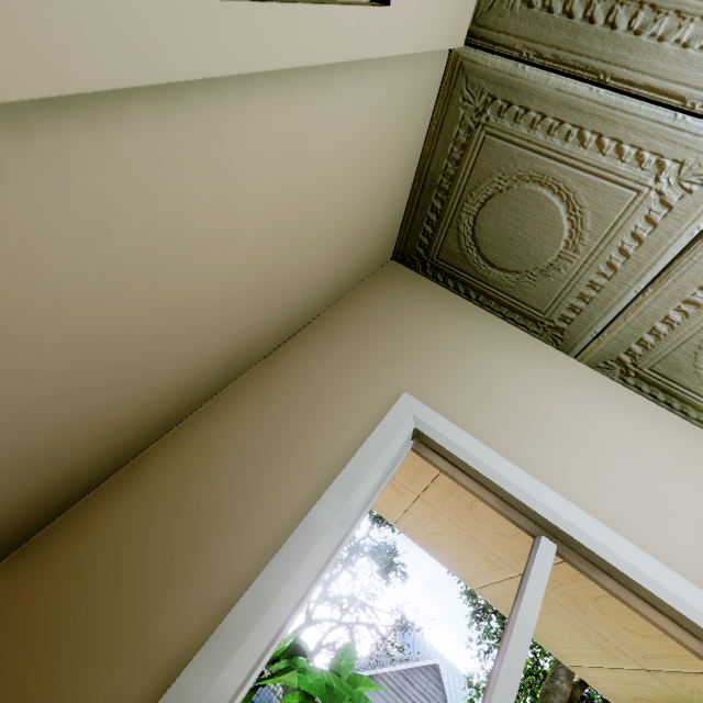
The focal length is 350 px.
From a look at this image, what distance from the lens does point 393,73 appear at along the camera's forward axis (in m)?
1.05

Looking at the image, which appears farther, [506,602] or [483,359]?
[506,602]

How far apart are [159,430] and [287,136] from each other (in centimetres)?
89

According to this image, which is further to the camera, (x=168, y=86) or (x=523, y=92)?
(x=523, y=92)

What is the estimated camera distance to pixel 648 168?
1.10 m

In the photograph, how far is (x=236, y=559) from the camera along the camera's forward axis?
2.99 ft

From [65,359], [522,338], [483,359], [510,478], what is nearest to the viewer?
[65,359]

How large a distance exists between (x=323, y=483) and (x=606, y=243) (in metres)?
1.31

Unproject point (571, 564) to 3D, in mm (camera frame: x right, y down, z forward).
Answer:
(695, 671, 1109)

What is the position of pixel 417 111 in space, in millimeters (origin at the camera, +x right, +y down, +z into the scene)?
(242, -875, 1281)

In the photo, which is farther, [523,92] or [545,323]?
[545,323]

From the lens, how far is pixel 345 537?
1.01m

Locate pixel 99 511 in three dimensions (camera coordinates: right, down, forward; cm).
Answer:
(-67, 42, 93)

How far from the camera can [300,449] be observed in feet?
3.70

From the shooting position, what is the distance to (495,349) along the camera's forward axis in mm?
1561

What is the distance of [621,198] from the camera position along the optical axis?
1183 millimetres

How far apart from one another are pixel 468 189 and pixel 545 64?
44cm

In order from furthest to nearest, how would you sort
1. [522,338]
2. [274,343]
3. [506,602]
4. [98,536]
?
[506,602] → [522,338] → [274,343] → [98,536]

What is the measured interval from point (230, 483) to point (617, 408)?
59.8 inches

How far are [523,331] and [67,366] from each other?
169 cm

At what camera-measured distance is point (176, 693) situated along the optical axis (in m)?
0.73

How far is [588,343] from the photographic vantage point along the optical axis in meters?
1.56

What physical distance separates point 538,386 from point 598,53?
1.11 m
